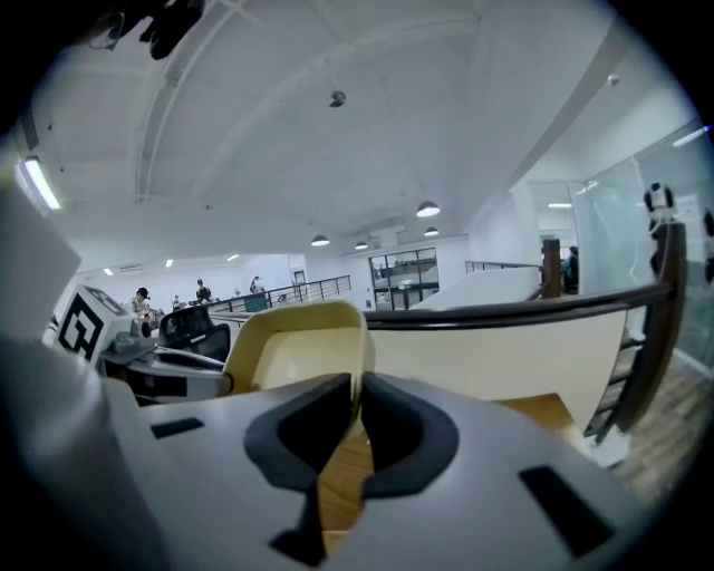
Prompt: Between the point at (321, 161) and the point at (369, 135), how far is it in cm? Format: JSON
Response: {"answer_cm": 100.8}

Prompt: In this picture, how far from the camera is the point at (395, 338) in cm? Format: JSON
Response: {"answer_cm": 49.3}

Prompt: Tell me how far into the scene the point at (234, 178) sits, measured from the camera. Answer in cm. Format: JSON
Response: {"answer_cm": 252.2}

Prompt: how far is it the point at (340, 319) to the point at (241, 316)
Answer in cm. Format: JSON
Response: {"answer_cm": 109.7}

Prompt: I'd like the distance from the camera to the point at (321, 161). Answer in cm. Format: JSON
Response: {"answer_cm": 266.7}

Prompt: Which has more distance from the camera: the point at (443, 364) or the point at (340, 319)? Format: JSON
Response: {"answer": "point at (443, 364)"}

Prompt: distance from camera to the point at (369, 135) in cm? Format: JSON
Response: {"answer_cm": 217.9}

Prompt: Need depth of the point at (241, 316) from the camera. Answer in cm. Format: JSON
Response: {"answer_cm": 94.9}

